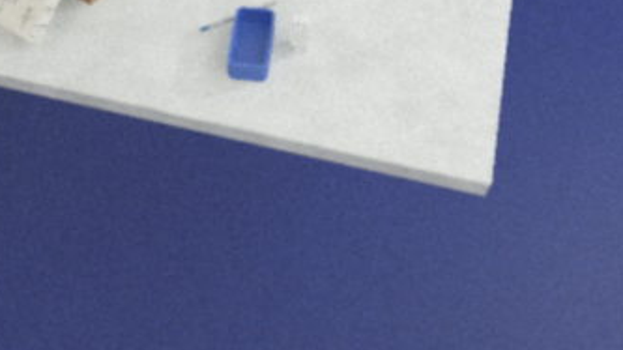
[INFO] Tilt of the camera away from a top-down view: 31 degrees
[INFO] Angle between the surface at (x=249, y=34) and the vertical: 89 degrees
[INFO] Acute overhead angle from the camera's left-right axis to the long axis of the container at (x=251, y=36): 85 degrees
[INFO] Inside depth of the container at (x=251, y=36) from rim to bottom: 2.7 centimeters
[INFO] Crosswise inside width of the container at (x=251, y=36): 4.6 centimeters
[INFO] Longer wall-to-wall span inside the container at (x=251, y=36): 9.5 centimeters
